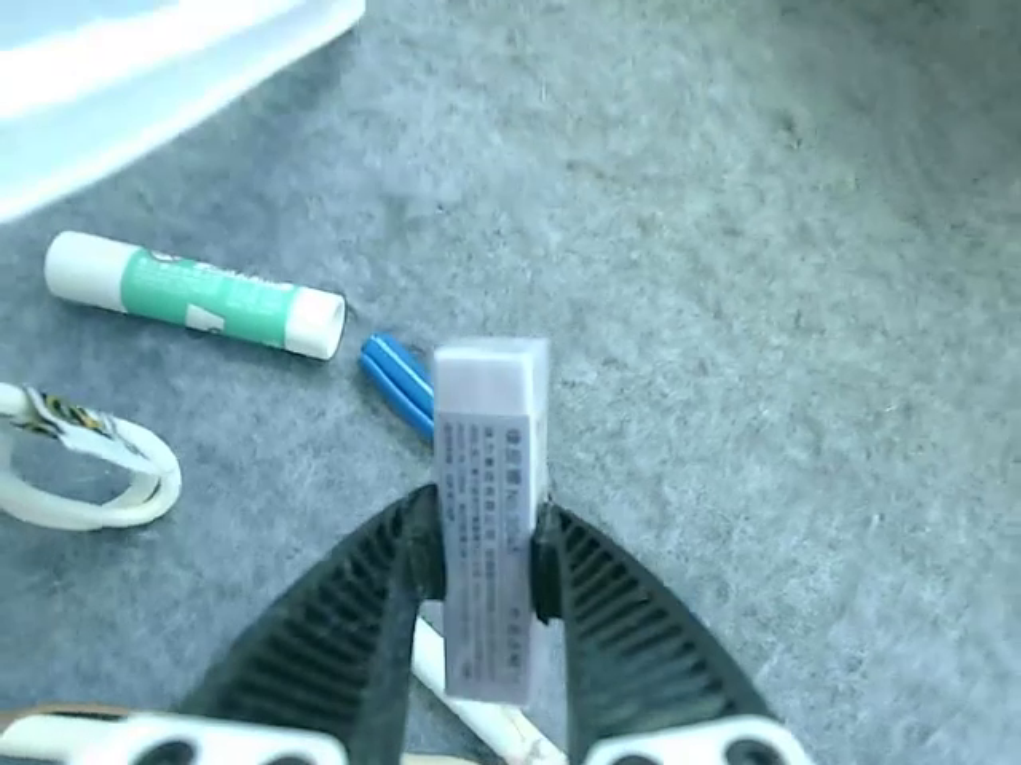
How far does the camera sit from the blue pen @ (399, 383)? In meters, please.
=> It's about 0.213 meters away.
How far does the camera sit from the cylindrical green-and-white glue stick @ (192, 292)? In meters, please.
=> It's about 0.202 meters away.
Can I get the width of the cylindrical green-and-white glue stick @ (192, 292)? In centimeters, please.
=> It measures about 1.9 centimeters.
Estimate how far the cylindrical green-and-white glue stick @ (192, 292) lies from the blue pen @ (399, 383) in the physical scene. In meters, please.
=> Around 0.062 meters.
